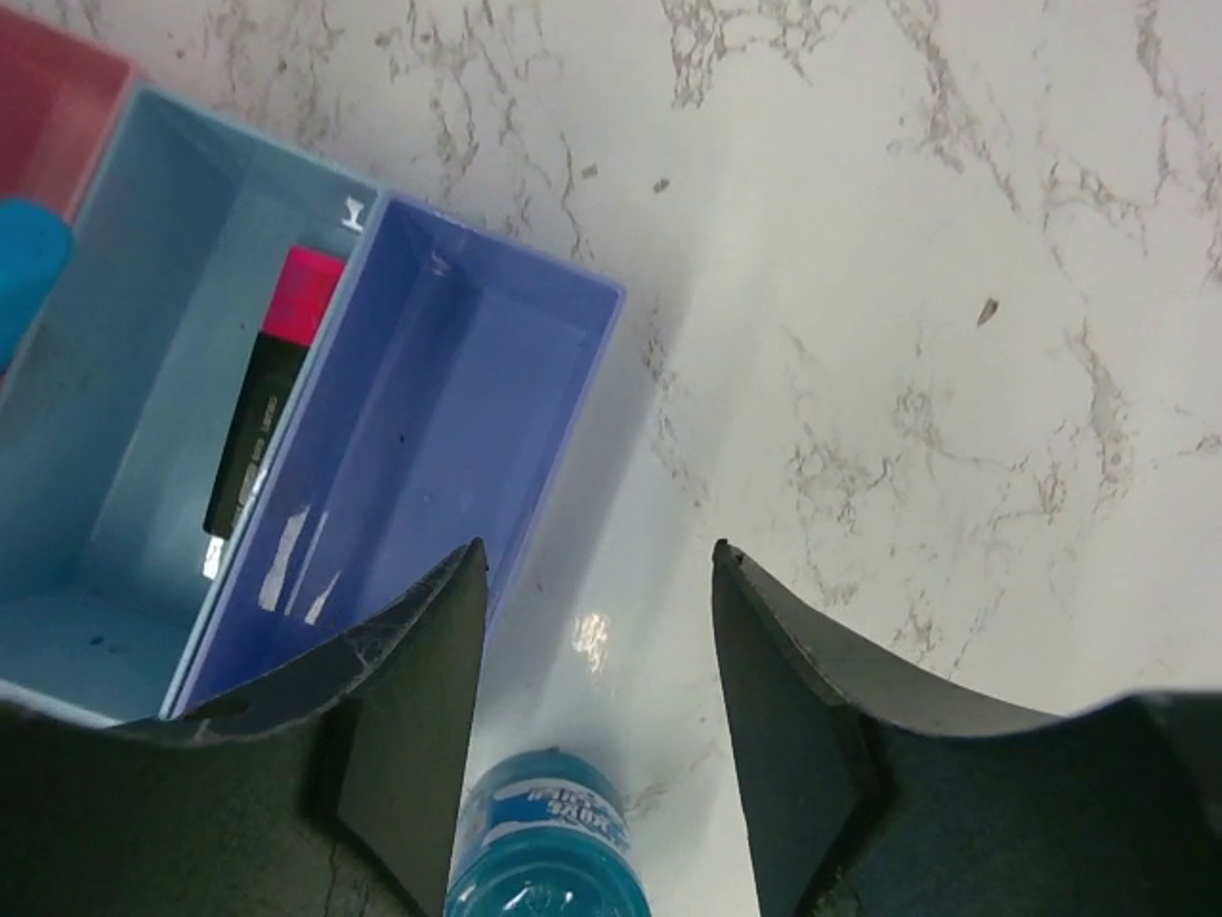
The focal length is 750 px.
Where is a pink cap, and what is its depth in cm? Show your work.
Pixel: (308, 281)
Edge pixels: (286, 338), (318, 253)
Size in pixels = √((318 − 286)² + (338 − 253)²) = 91 px
Real size ≈ 3.2 cm
Depth = focal length × real size / size in pixels = 750 × 3.2 / 91 = 26.4 cm
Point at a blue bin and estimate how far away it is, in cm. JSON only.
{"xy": [461, 344], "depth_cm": 27.9}
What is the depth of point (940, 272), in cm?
30.0
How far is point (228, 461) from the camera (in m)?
0.258
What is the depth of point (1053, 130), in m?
0.306
